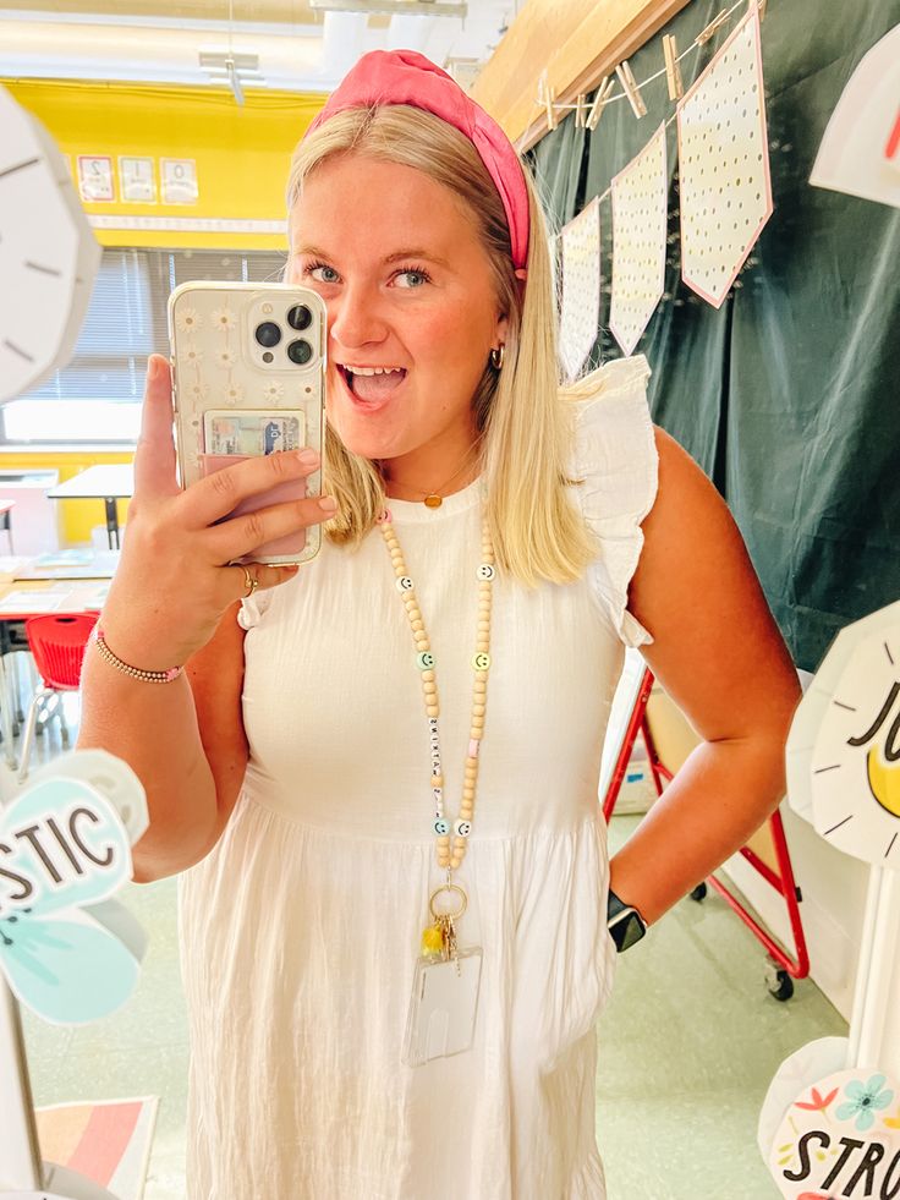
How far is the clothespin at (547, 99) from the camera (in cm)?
159.6
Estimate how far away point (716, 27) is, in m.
1.048
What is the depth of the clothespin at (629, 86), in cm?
127.3
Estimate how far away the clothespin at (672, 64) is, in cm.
110.5
